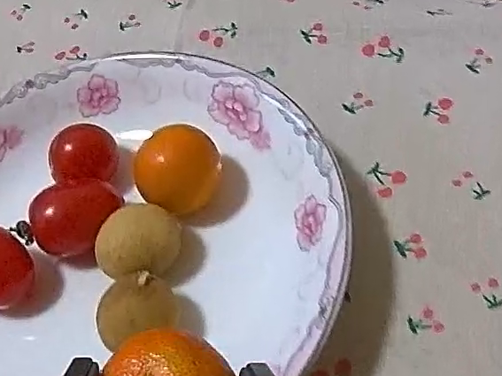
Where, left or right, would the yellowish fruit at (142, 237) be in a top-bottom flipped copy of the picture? left
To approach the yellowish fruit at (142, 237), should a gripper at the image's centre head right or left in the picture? left
